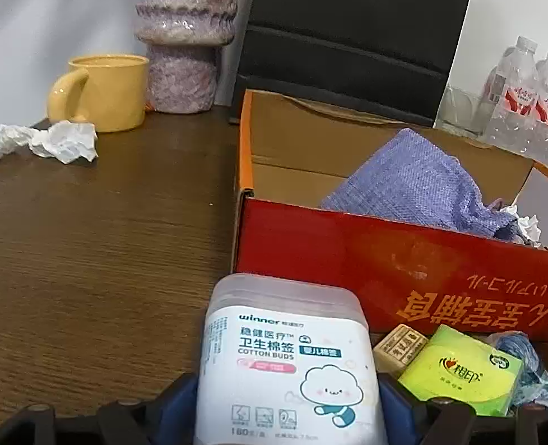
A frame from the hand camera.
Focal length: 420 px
which farther the surface at (405, 54) or the surface at (59, 124) - The surface at (405, 54).
depth to the surface at (8, 333) - 17.4 centimeters.
farther from camera (the surface at (516, 180) vs the surface at (431, 165)) - The surface at (516, 180).
the surface at (87, 190) z-depth - 31.1 centimeters.
depth of the surface at (188, 67) - 50.4 centimeters.
